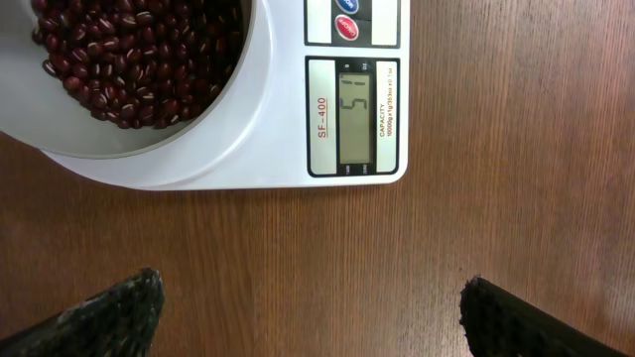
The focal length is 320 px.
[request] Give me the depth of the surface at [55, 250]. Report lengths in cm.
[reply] 21.0 cm
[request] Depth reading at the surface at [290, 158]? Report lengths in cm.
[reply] 18.6 cm
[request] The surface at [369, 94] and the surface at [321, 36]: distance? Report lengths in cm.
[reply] 4.3 cm
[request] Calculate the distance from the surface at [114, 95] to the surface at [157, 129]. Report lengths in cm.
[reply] 2.4 cm
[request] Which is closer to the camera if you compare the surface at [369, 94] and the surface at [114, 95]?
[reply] the surface at [114, 95]
